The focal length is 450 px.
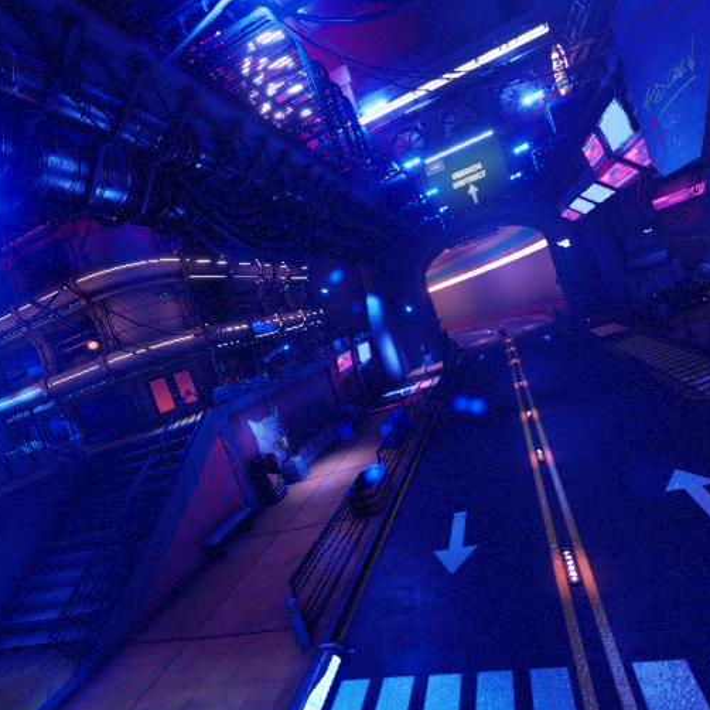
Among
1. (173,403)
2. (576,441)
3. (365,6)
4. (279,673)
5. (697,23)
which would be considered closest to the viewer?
(279,673)

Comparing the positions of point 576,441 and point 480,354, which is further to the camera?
point 480,354

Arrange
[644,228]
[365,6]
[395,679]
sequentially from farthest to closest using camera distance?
1. [365,6]
2. [644,228]
3. [395,679]

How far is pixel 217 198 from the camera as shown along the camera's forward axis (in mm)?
13865

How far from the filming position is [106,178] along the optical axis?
9.93m

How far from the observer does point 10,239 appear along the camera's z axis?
80.3 ft

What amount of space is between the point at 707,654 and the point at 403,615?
17.0ft

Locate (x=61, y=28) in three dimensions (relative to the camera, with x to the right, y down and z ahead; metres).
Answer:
(-4.91, -5.45, 7.61)

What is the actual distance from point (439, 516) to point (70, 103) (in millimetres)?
13050

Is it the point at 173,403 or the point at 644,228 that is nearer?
the point at 173,403

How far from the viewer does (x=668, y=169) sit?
16.0 metres

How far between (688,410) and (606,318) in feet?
79.4

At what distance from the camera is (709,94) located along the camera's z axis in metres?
12.3

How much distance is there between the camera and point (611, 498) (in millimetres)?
11215

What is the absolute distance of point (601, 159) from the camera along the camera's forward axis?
74.8 ft

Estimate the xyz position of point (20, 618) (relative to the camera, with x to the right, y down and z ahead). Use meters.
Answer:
(-10.61, 8.37, 14.17)

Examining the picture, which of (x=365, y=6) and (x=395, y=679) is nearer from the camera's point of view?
(x=395, y=679)

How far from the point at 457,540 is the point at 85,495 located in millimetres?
14910

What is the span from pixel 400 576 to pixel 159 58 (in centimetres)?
1251

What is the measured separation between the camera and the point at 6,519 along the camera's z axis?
15.8 metres

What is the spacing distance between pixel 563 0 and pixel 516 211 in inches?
745

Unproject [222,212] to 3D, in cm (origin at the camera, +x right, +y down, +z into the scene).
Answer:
(-414, -444, 1420)

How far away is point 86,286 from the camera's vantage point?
977 inches
